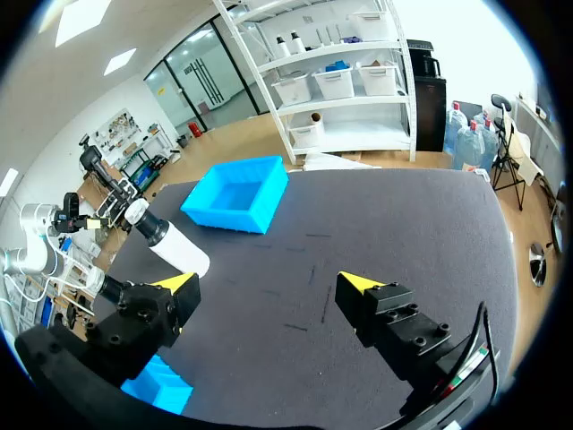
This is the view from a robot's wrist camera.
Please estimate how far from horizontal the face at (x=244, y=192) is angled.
1 degree
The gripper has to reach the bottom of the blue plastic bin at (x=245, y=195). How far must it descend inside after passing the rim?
7.0 cm
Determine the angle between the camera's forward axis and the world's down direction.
44 degrees
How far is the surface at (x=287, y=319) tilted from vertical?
90 degrees
